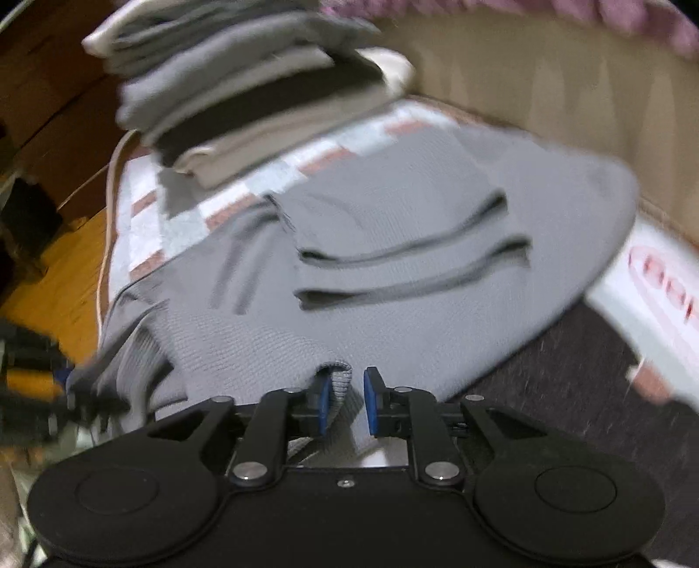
<question>From the camera's point of view, how much farther is pixel (451, 94) than pixel (352, 34)?
(A) 45cm
(B) 20cm
(C) 9cm</question>
<answer>(C)</answer>
<question>Please determine how far apart pixel (595, 298) and the padded beige headboard near (524, 78) are.
(A) 41cm
(B) 29cm
(C) 14cm
(D) 20cm</question>
<answer>(B)</answer>
<question>Could you estimate how far the padded beige headboard near (524, 78) is from the camera?
(A) 28cm
(B) 16cm</question>
<answer>(A)</answer>
<question>How far is pixel (171, 251) to pixel (242, 393)?
(A) 29cm
(B) 16cm</question>
<answer>(A)</answer>
<question>How far does pixel (146, 407) lie from the point of view of this shot?
(A) 31cm
(B) 17cm
(C) 9cm
(D) 5cm</question>
<answer>(B)</answer>
